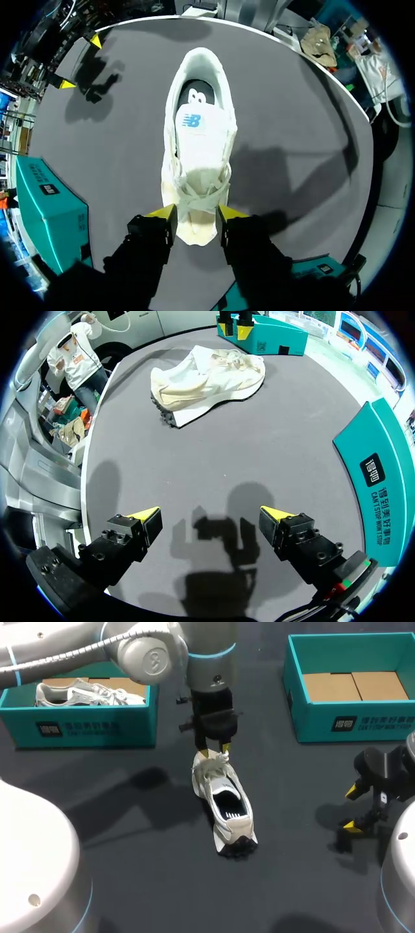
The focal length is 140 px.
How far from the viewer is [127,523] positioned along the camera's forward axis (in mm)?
64

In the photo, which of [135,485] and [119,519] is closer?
[119,519]

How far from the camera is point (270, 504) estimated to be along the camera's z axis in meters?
0.193

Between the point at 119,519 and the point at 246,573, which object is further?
the point at 246,573

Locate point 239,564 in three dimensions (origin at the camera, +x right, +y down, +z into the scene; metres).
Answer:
(0.043, 0.159, 0.161)

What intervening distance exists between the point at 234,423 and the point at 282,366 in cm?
32.6

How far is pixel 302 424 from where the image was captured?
24.3 cm

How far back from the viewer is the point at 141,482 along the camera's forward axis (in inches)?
9.28

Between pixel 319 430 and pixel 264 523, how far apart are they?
0.271m

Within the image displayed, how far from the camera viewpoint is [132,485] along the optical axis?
9.22 inches

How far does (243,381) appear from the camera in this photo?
24.8 cm

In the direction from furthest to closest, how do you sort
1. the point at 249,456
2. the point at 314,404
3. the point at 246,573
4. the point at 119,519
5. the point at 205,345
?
the point at 205,345 > the point at 314,404 > the point at 249,456 > the point at 246,573 > the point at 119,519

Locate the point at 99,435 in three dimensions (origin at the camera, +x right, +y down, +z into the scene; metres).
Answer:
(-0.337, -0.074, 0.313)

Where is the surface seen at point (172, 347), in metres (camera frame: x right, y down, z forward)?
(-0.191, -0.571, 0.505)

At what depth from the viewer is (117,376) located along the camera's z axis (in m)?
0.482

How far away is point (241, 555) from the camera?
6.59 inches

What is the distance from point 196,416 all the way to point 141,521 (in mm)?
236

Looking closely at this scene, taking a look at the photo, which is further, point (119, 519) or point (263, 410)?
point (263, 410)

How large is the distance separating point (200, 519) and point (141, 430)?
235 millimetres

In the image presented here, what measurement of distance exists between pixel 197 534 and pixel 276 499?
13.7 cm

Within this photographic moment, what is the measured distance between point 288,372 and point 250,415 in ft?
0.847

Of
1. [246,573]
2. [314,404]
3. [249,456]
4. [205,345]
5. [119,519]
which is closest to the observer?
[119,519]

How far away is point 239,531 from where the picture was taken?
7.24 inches
